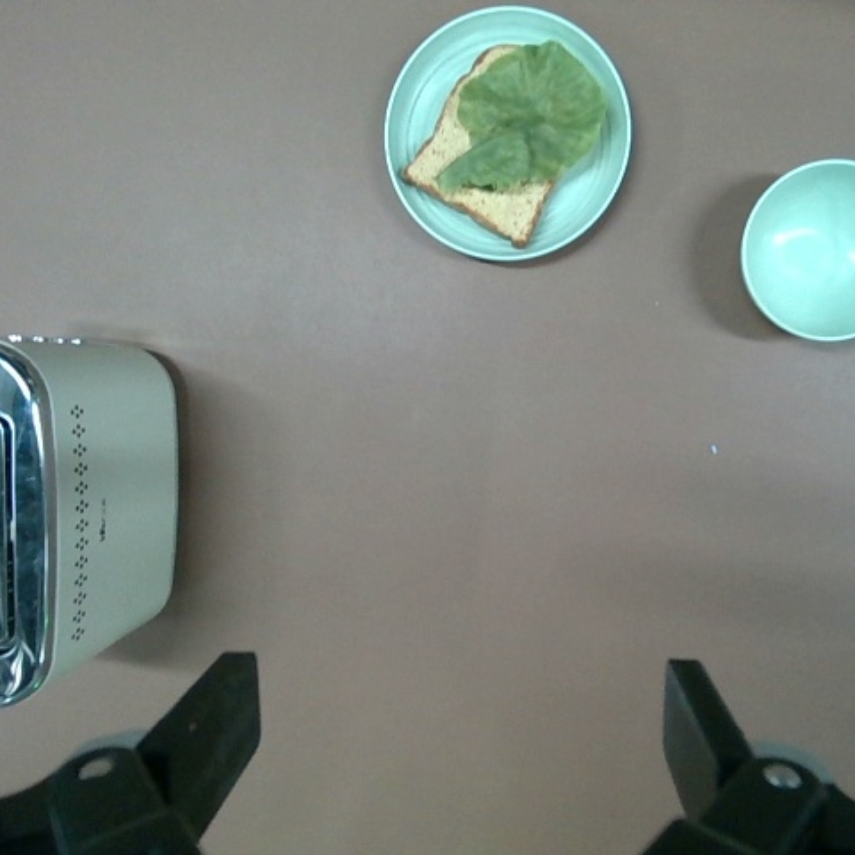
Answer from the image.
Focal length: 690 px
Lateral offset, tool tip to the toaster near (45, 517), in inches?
Left: 11.4 inches.
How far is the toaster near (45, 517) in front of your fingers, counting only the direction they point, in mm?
281 millimetres.
